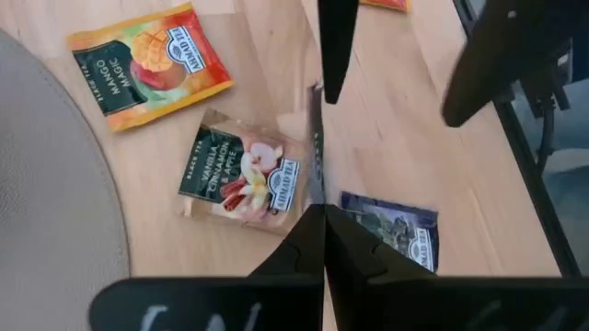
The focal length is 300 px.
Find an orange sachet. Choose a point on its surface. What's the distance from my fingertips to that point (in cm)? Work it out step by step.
Where the fingertips would meet: pixel (324, 220), depth ≈ 11.0 cm
Orange sachet: pixel (152, 68), depth ≈ 17.8 cm
Forward = object depth - fingertip depth = 17.8 - 11.0 = 6.8 cm
Right of the fingertips ≈ -9.7 cm
Down from the fingertips ≈ -7.9 cm
Total distance = √(forward² + right² + down²) = √(6.8² + (-9.7)² + (-7.9)²) = 14.2 cm
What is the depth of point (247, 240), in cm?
17.7
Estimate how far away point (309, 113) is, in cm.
20.1
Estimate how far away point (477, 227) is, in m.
0.227
